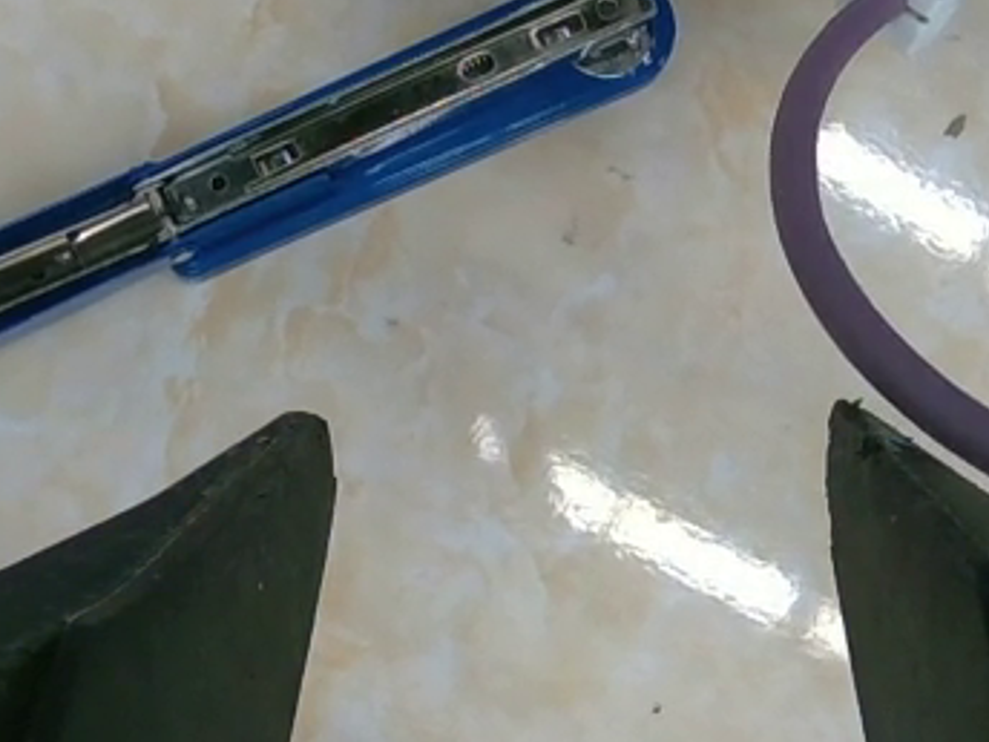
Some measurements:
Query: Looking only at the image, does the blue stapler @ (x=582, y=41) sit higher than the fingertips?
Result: Yes.
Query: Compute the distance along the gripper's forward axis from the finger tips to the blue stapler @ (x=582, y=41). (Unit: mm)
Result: About 154 mm.
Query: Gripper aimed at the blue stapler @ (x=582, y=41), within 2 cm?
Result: No.
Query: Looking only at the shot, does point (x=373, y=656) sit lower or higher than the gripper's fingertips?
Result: Lower.
